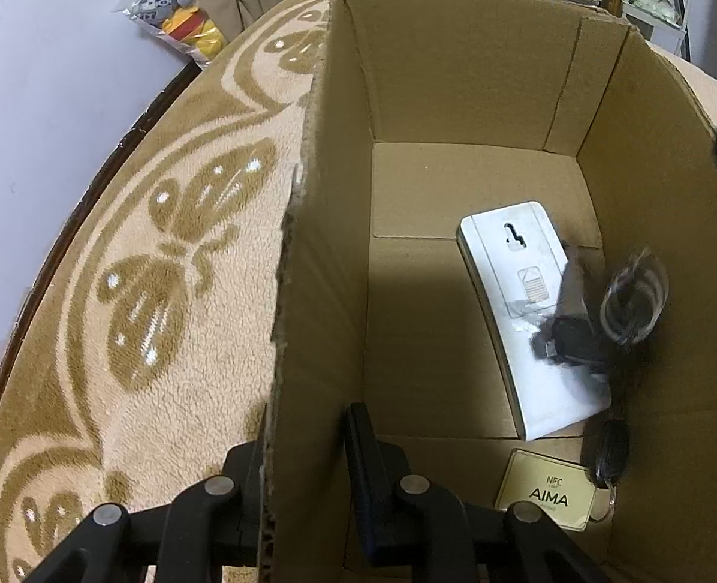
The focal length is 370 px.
### Camera-to-spot at pixel <602, 424> range?
A) 8.6 centimetres
B) 14.0 centimetres
C) 3.2 centimetres
D) 5.3 centimetres
B)

### Please report how much more distance separates the camera from the spot at pixel <479, 153> than from the spot at pixel <575, 116>.
A) 7.0 centimetres
B) 3.8 centimetres
B)

### How much distance separates the camera from the spot at pixel <544, 110>?
A) 11.3 centimetres
B) 17.0 centimetres
B)

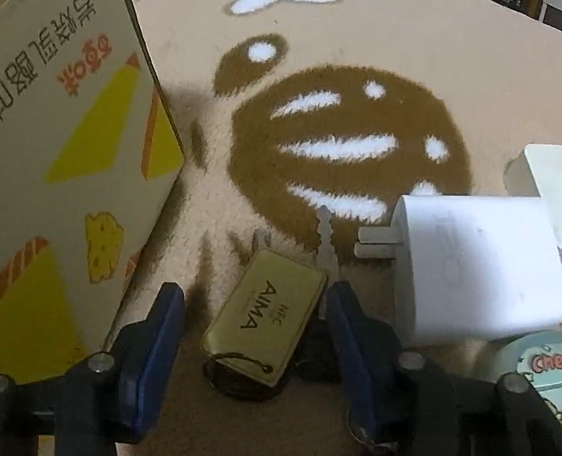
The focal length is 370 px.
### Camera-to-spot at pixel <127, 305> range?
A) 23.2 centimetres
B) 13.6 centimetres
B)

### How much distance separates the camera from the spot at pixel <373, 66>?
A) 36.9 centimetres
B) 18.9 centimetres
B)

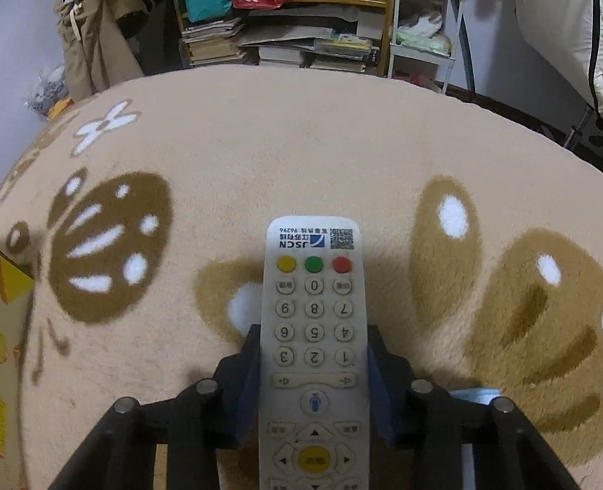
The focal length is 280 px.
### Camera-to-spot at pixel <89, 208> range?
A) 5.8 centimetres
B) 28.6 centimetres
C) 9.8 centimetres
D) 16.8 centimetres
D)

### How much distance separates the camera from the spot at pixel <281, 261>?
A) 7.8 centimetres
B) 17.3 centimetres
C) 5.3 centimetres
D) 11.6 centimetres
D)

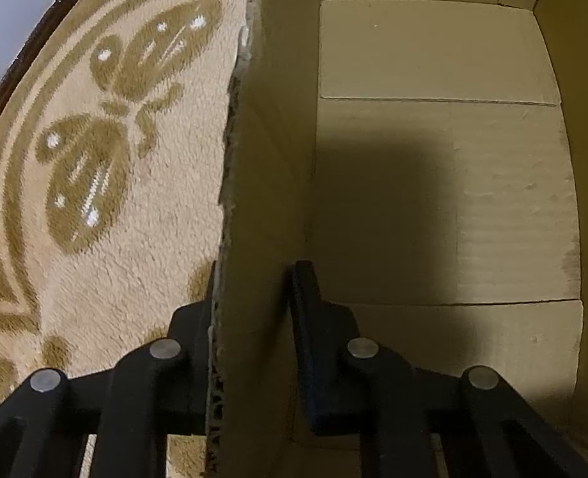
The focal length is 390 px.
### Camera-to-spot at pixel <205, 142> range?
A) 10.1 centimetres
B) 86.6 centimetres
C) 20.7 centimetres
D) 42.3 centimetres
C)

### How much distance separates the camera from the spot at pixel <19, 268>?
A) 47.8 centimetres
B) 22.3 centimetres
B)

